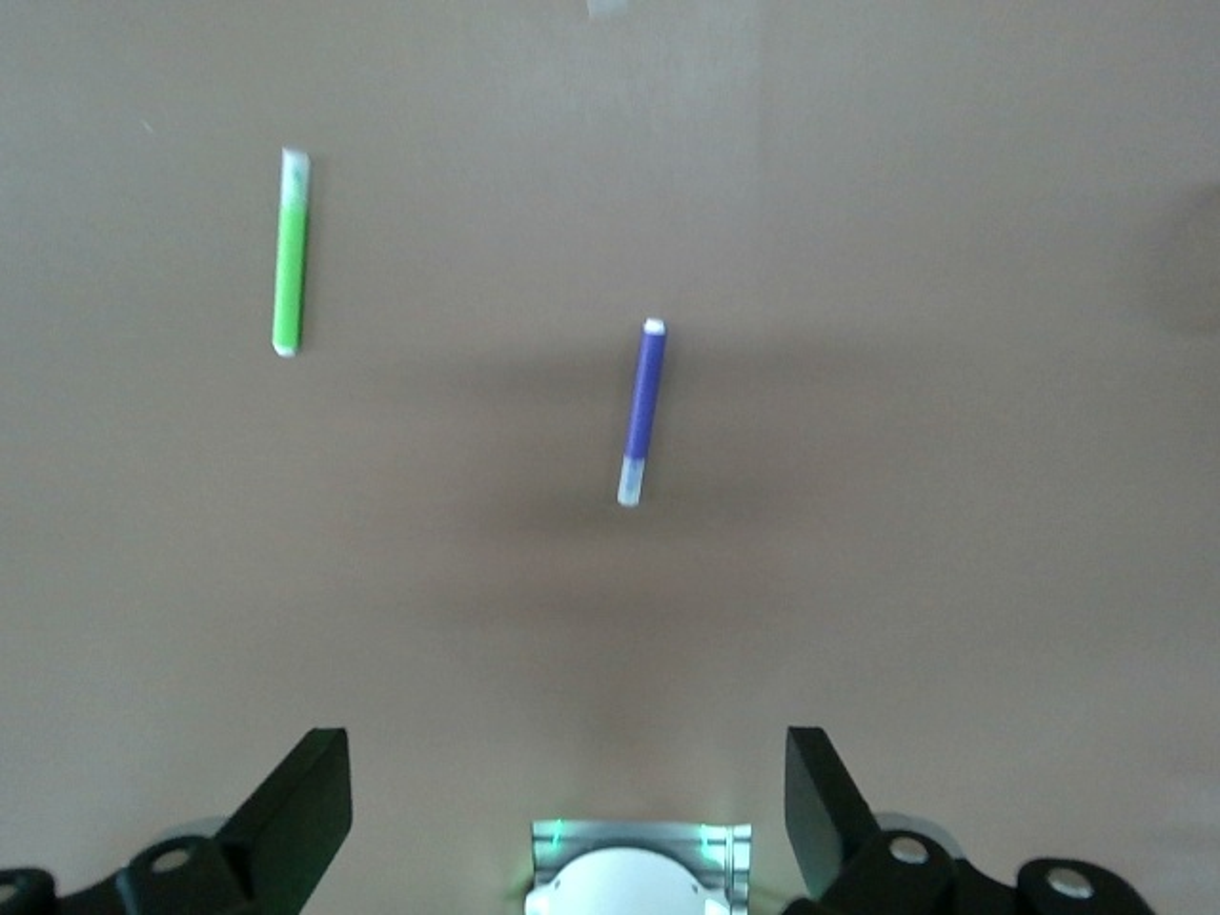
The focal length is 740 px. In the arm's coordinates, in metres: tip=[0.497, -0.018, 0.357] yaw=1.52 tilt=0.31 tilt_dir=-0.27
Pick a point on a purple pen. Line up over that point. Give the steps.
Purple pen: at (654, 328)
Where the gripper would land: (635, 357)
Error right in the picture ≈ 0.012 m
Error up in the picture ≈ 0.020 m
Picture right, in the arm's axes = (cos(yaw), sin(yaw)) = (cos(1.52), sin(1.52)) = (0.051, 0.999)
Picture up, in the arm's axes = (-sin(yaw), cos(yaw)) = (-0.999, 0.051)
Move = error right × picture right + error up × picture up = 0.012 × (0.051, 0.999) + 0.020 × (-0.999, 0.051) = (-0.019, 0.013) m
New position = tip + move = (0.497, -0.018) + (-0.019, 0.013) = (0.478, -0.005) m
Length of the move = √((-0.019)² + 0.013²) = 0.023 m
Lined up before the move (within 0.02 m)? 0.023 ≥ 0.02, so no
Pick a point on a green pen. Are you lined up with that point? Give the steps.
Green pen: at (294, 182)
Where the gripper would land: (635, 357)
Error right in the picture ≈ -0.214 m
Error up in the picture ≈ 0.113 m
Picture right, in the arm's axes = (cos(yaw), sin(yaw)) = (cos(1.52), sin(1.52)) = (0.051, 0.999)
Picture up, in the arm's axes = (-sin(yaw), cos(yaw)) = (-0.999, 0.051)
Move = error right × picture right + error up × picture up = -0.214 × (0.051, 0.999) + 0.113 × (-0.999, 0.051) = (-0.124, -0.208) m
New position = tip + move = (0.497, -0.018) + (-0.124, -0.208) = (0.373, -0.226) m
Length of the move = √((-0.124)² + (-0.208)²) = 0.242 m
Lined up (within 0.02 m)? 0.242 ≥ 0.02, so no
